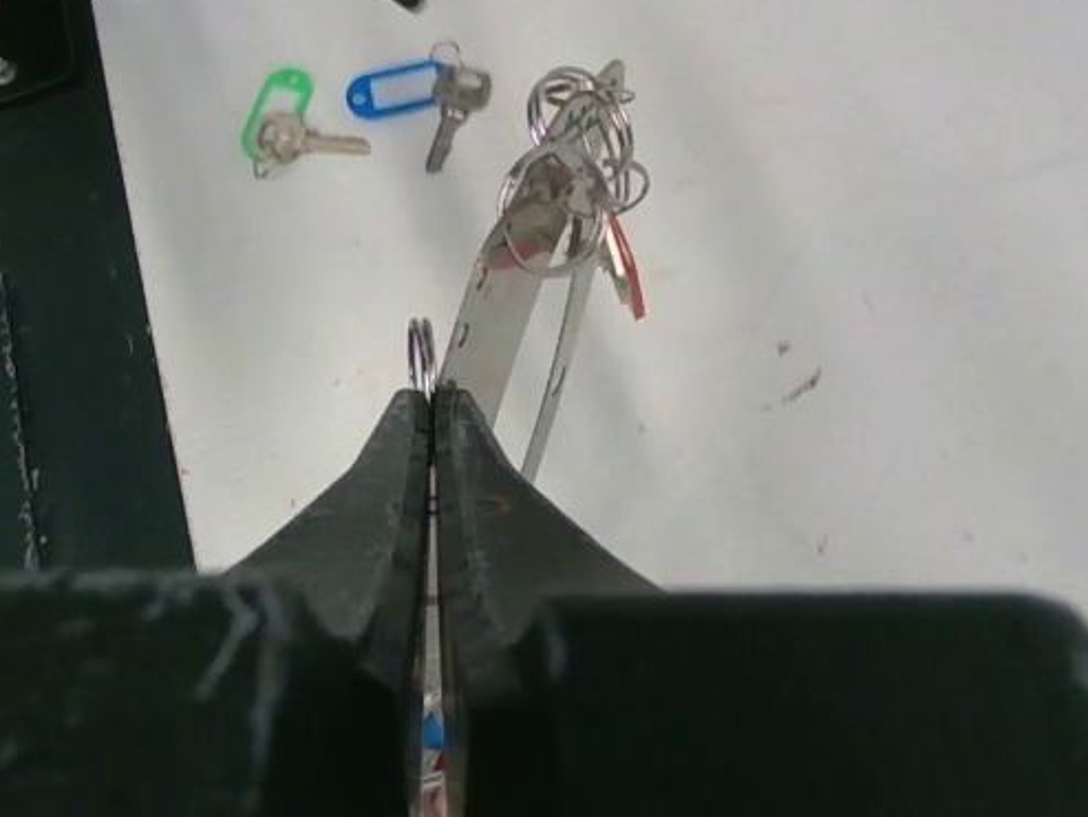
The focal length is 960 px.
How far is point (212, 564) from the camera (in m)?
0.353
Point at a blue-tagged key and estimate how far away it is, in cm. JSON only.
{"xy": [391, 89], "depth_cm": 42.6}
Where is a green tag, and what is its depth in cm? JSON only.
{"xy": [288, 87], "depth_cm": 43.5}
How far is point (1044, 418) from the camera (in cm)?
32.2
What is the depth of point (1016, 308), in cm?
33.9
